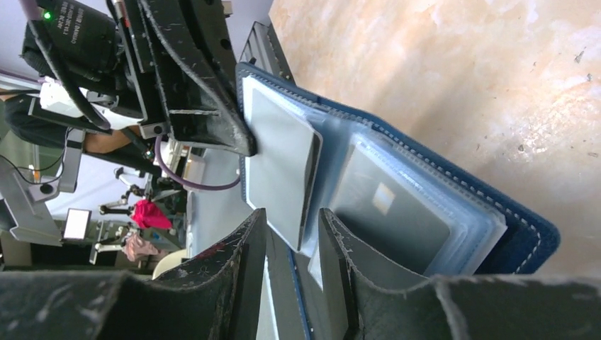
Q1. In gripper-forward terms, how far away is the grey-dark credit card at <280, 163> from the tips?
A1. 3 cm.

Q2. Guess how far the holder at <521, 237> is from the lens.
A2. 9 cm.

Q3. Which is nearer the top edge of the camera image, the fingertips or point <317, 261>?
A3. The fingertips.

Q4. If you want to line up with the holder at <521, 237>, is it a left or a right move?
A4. Right.

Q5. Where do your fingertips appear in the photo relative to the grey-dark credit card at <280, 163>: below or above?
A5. Below.

